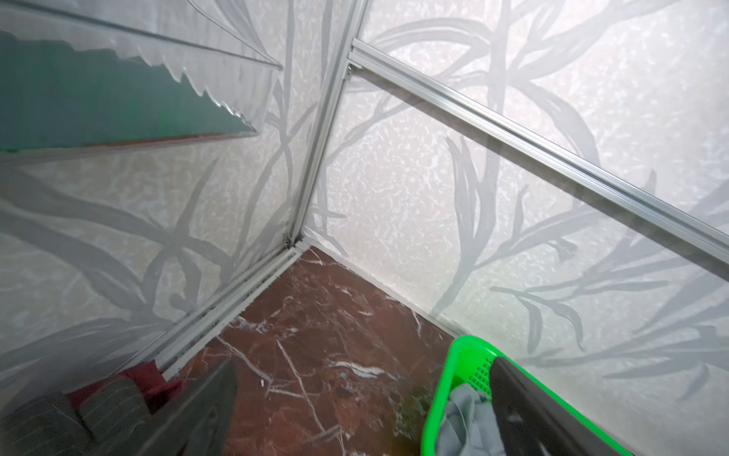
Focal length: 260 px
the pinstriped shirt at (x=110, y=406) gripper-relative location:
left 23.5 cm, then down 15.9 cm, then forward 8.5 cm
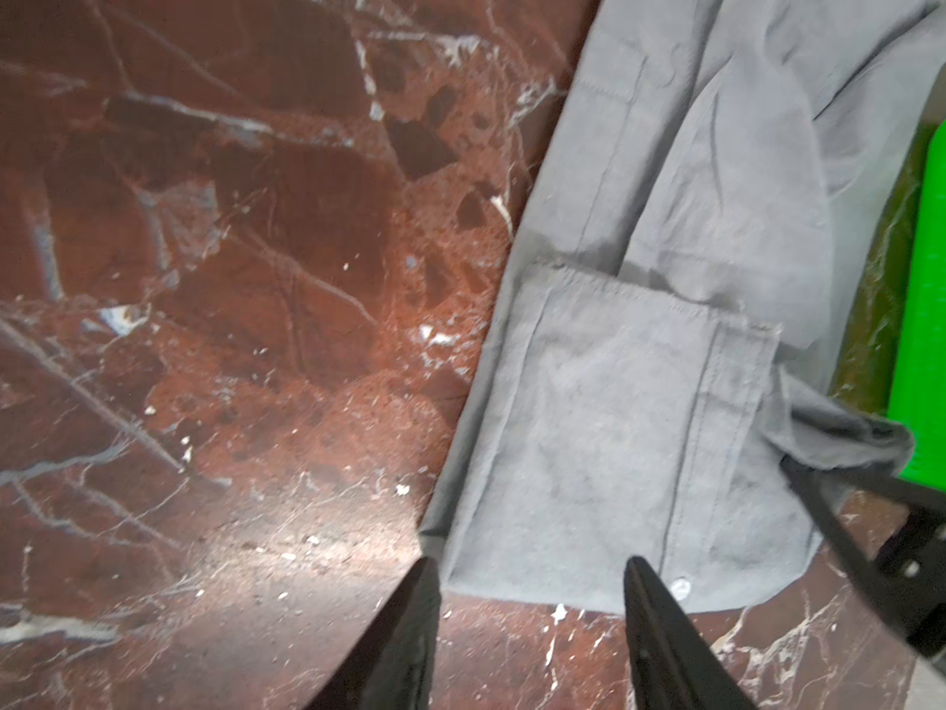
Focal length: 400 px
the buttoned hem at (x=674, y=308) gripper-relative location:
right 7.4 cm, then up 1.6 cm, then forward 12.8 cm
